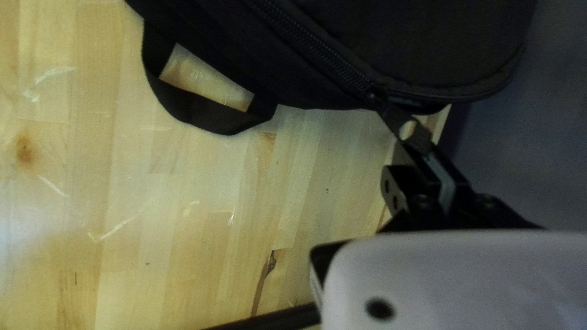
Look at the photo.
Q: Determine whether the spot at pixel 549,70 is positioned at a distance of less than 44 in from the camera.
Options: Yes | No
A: Yes
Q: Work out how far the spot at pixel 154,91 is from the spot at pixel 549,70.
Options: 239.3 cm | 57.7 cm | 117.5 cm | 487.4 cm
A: 57.7 cm
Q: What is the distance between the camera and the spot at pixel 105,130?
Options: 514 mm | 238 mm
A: 238 mm
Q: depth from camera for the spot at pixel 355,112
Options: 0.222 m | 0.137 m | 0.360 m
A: 0.360 m
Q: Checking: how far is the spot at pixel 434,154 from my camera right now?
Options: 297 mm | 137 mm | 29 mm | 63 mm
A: 137 mm
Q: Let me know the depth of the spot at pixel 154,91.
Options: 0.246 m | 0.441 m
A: 0.246 m
